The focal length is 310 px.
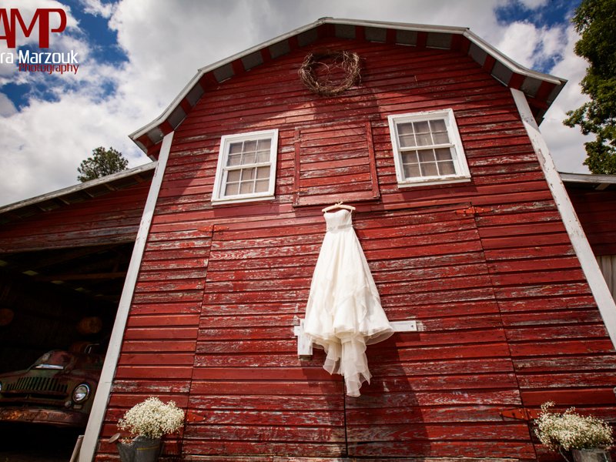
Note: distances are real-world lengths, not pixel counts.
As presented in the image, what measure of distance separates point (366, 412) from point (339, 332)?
4.05 feet

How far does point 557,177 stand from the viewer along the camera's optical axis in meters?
4.52

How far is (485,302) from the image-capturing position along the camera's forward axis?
406cm

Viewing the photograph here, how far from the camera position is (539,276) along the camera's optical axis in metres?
4.07

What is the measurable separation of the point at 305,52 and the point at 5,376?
835 cm

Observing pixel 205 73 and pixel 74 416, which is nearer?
pixel 74 416

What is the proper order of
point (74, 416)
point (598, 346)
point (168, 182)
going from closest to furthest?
point (598, 346) < point (74, 416) < point (168, 182)

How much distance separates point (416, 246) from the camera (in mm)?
4553

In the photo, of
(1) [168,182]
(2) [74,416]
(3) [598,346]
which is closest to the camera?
(3) [598,346]

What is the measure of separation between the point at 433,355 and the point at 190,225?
14.4ft

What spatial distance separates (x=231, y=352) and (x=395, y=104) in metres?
5.08

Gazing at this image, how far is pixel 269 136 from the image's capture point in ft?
19.7

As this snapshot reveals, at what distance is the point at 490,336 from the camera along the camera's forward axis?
12.8 feet

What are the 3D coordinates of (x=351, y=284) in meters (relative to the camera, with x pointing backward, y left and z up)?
(-3.83, -0.55, -0.67)

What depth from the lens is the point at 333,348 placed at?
3743mm

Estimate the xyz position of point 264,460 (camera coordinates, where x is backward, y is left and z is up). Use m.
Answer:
(-3.80, 0.53, -2.83)

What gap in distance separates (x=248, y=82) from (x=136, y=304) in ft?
16.1

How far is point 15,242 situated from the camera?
669 centimetres

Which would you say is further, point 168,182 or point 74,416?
point 168,182

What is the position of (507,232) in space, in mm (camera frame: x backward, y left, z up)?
(-4400, -2949, -14)

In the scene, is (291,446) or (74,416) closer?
(291,446)

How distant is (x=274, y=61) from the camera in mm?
6795

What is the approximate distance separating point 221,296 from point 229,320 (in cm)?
41
